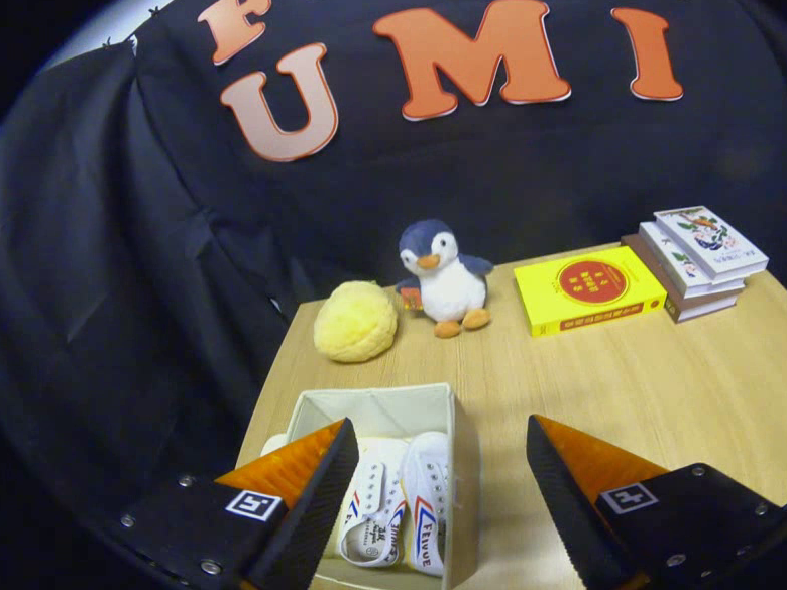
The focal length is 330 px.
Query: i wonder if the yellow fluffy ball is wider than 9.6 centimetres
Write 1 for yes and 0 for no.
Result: 1
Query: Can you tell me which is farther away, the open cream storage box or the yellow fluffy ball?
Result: The yellow fluffy ball.
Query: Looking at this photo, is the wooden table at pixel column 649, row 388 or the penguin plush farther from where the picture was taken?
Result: The penguin plush.
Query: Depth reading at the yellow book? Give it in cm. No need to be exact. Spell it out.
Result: Fifty-five centimetres.
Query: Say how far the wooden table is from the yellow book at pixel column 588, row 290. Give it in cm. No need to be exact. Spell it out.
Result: Twenty-three centimetres.
